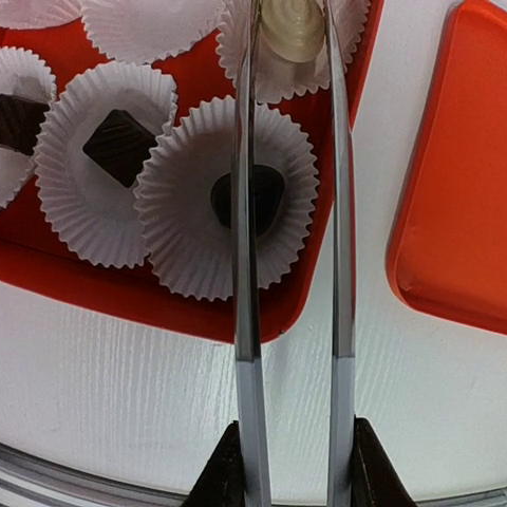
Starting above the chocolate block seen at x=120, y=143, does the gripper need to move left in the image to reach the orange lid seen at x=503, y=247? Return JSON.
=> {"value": "no"}
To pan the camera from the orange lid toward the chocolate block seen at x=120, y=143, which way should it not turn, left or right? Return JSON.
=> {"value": "right"}
